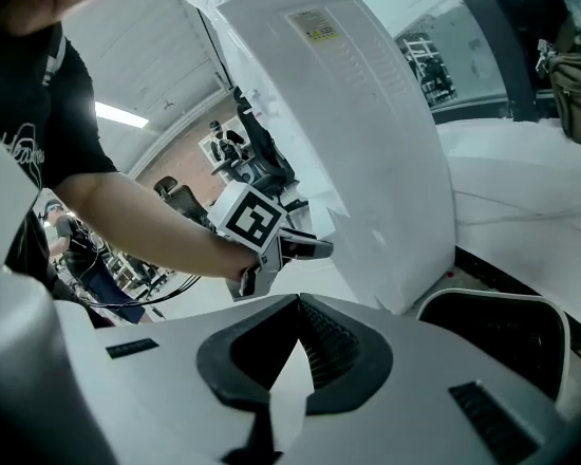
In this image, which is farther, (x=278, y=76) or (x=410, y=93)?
(x=410, y=93)

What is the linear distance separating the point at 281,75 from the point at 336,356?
0.298 meters

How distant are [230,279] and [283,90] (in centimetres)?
28.3

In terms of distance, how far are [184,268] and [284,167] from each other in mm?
1165

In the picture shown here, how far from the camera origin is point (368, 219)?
0.864 ft

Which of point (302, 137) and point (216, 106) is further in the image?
point (216, 106)

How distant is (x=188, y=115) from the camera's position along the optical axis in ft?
8.526

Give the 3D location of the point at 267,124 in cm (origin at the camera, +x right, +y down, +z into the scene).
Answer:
(-6.7, -29.9, 38.5)

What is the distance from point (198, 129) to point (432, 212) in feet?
13.641

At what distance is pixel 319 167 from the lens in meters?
0.231

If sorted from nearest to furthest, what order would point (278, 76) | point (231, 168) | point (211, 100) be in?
point (278, 76), point (231, 168), point (211, 100)

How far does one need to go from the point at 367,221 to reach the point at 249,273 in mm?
212

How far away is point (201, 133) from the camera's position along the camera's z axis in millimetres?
2917

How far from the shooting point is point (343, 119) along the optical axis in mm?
197

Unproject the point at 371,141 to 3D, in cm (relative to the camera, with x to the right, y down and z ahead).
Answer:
(12.9, -14.6, 21.3)

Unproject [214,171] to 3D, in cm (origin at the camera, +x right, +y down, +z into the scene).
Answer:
(-58.5, -45.5, 111.6)

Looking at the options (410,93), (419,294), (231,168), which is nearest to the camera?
(410,93)

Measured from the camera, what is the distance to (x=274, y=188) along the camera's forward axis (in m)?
1.289

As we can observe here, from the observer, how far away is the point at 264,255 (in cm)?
20.1

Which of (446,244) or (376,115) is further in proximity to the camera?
(446,244)

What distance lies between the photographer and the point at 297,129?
0.199 m

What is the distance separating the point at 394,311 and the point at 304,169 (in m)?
0.504

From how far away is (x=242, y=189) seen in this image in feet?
0.587
